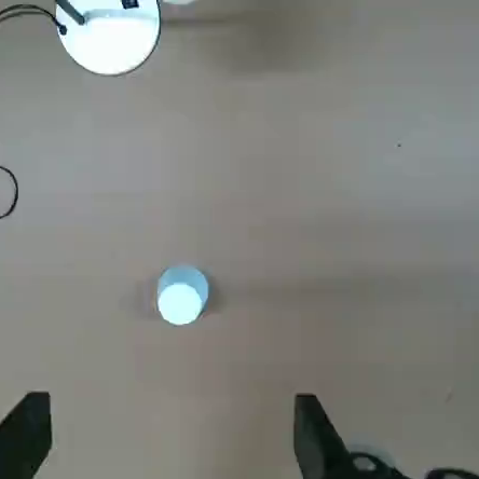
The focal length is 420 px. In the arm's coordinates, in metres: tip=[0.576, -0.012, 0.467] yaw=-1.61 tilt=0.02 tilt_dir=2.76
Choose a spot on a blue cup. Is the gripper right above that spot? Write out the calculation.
Blue cup: at (180, 297)
Where the gripper would land: (198, 254)
Error right in the image ≈ -0.022 m
Error up in the image ≈ -0.047 m
Image right, in the arm's axes = (cos(yaw), sin(yaw)) = (cos(-1.61), sin(-1.61)) = (-0.039, -0.999)
Image up, in the arm's axes = (-sin(yaw), cos(yaw)) = (0.999, -0.039)
Move = error right * image right + error up * image up = -0.022 * (-0.039, -0.999) + (-0.047) * (0.999, -0.039) = (-0.046, 0.024) m
Target = tip + move = (0.576, -0.012) + (-0.046, 0.024) = (0.530, 0.012) m
Length of the move = sqrt((-0.046)^2 + 0.024^2) = 0.052 m
Lined up (within 0.02 m)? 0.052 >= 0.02, so no
